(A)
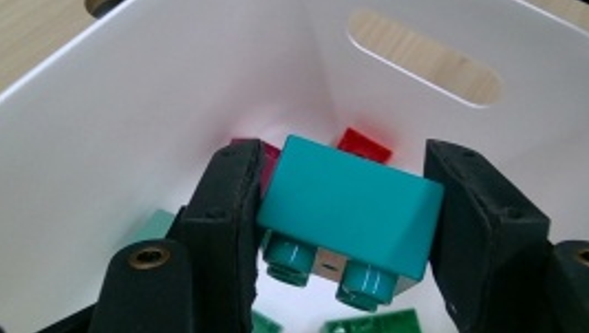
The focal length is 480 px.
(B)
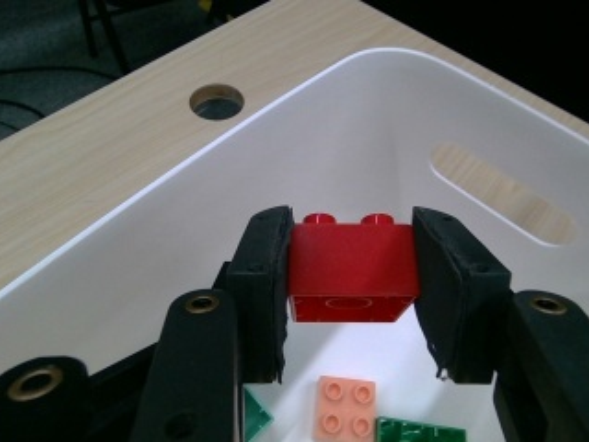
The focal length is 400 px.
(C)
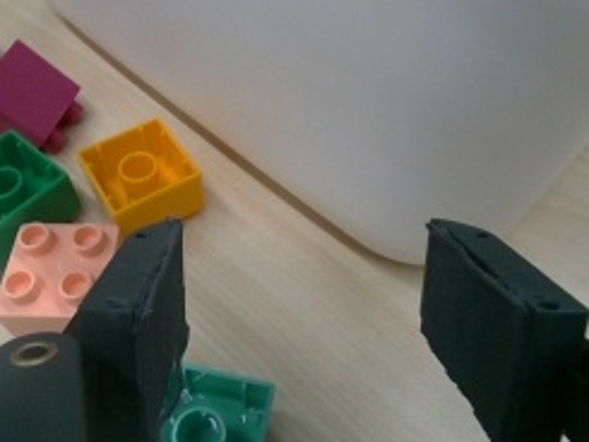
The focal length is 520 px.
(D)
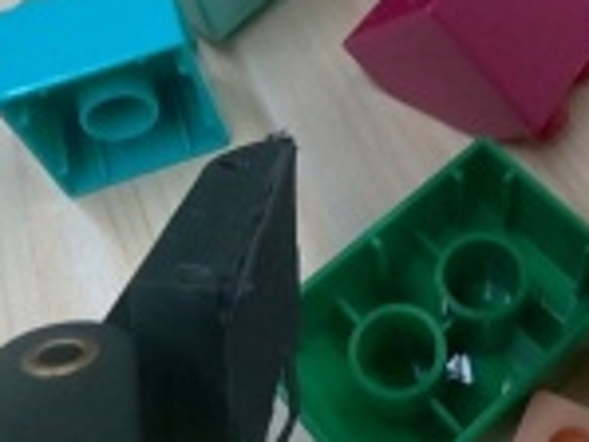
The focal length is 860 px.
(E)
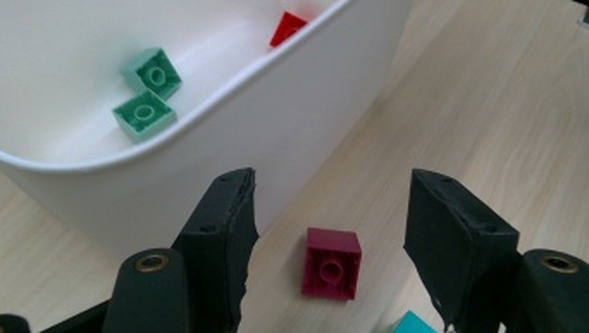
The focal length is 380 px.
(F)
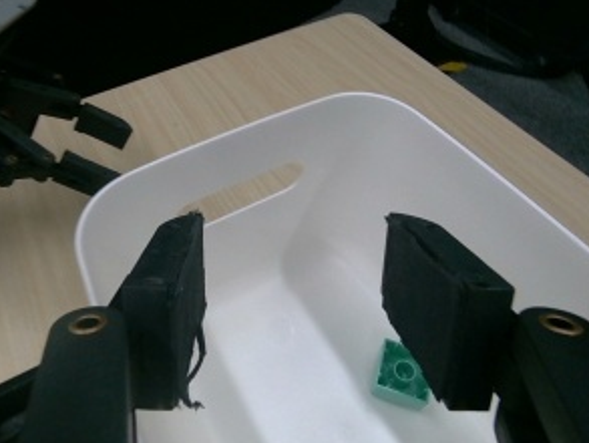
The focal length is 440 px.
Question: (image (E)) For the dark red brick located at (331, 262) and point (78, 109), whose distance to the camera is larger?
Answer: Point (78, 109).

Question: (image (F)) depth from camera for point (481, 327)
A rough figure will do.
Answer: 7 centimetres.

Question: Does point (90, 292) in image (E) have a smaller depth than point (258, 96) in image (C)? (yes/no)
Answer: No.

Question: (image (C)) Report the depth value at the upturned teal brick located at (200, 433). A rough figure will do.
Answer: 13 centimetres.

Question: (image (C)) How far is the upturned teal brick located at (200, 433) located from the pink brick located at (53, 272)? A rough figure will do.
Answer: 6 centimetres.

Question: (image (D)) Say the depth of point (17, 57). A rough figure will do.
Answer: 14 centimetres.

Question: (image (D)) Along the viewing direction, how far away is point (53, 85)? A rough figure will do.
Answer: 14 centimetres.

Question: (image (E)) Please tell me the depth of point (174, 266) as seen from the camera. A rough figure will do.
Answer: 7 centimetres.

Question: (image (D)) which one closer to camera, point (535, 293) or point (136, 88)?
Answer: Point (535, 293).

